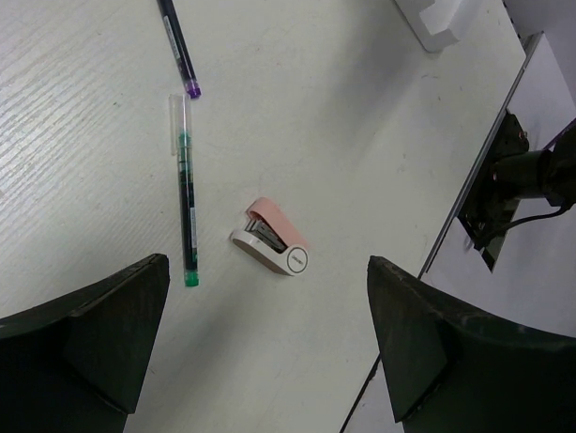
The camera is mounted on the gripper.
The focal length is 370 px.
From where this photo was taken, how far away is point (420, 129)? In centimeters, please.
43.5
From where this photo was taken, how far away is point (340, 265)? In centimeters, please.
36.0
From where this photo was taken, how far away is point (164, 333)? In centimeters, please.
26.3
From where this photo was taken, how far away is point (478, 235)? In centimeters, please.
49.3
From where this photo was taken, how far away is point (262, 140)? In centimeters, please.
31.3
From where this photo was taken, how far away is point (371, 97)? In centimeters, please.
38.9
